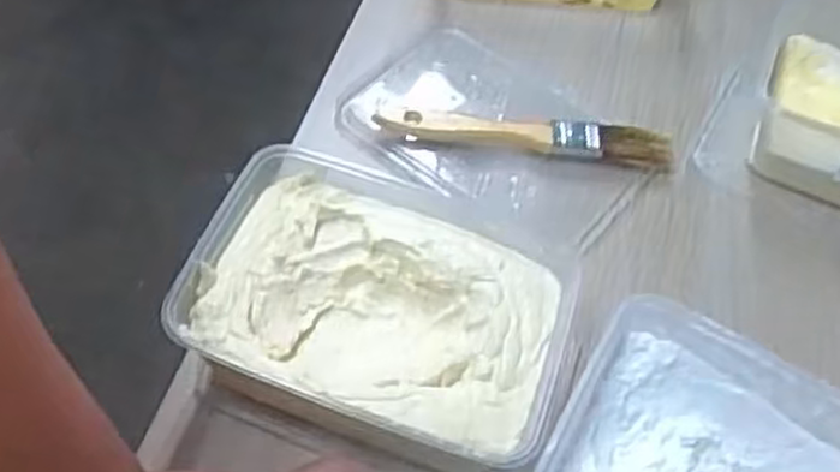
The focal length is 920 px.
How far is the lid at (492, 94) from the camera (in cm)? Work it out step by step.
Edge pixels: (379, 72), (617, 216)
Physical size ~ 17.1 cm
Size in the image = sqrt((617 - 379)**2 + (216 - 72)**2) = 278 px
Distance from the camera = focal length * physical size / size in the image = 920 * 17.1 / 278 = 56.6 cm
